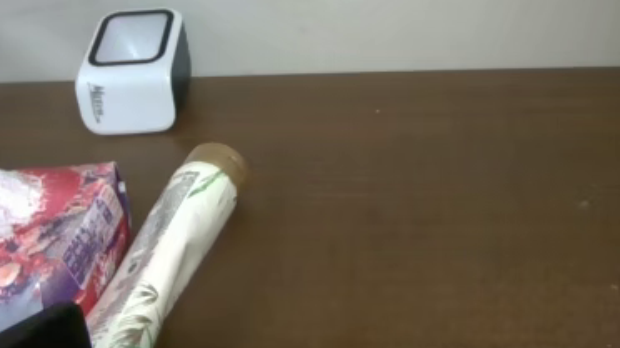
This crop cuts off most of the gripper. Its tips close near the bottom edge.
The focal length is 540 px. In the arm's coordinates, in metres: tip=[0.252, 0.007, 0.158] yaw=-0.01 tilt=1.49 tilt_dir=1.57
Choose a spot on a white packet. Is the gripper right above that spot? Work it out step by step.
White packet: pixel (195, 203)
Where the gripper would land: below the image
Error right in the image ≈ -0.110 m
Error up in the image ≈ 0.213 m
Image right, in the arm's axes = (cos(yaw), sin(yaw)) = (cos(-0.01), sin(-0.01)) = (1.000, -0.010)
Image up, in the arm's axes = (-sin(yaw), cos(yaw)) = (0.010, 1.000)
Move = error right · image right + error up · image up = -0.110 · (1.000, -0.010) + 0.213 · (0.010, 1.000) = (-0.108, 0.214) m
Goal = tip + move = (0.252, 0.007) + (-0.108, 0.214) = (0.144, 0.221) m
Length of the move = √((-0.108)² + 0.214²) = 0.240 m
Lined up (within 0.02 m)? 0.240 ≥ 0.02, so no
